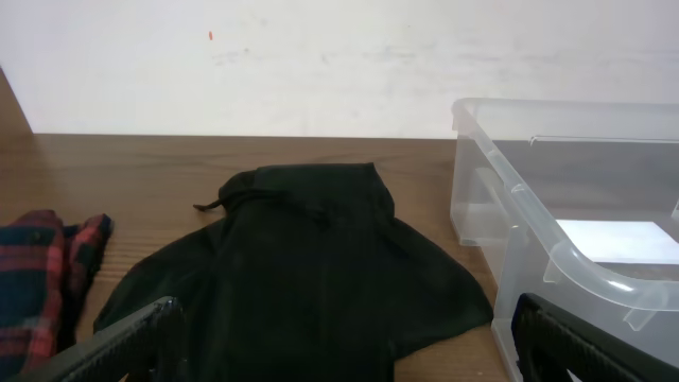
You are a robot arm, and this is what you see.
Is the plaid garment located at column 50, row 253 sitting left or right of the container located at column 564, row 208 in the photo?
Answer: left
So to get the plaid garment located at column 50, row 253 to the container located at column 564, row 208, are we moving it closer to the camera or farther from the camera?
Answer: farther
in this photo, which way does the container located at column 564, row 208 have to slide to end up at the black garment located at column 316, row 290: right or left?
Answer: left
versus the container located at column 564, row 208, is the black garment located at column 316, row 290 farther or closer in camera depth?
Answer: closer
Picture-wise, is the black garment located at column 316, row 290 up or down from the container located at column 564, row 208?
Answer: down
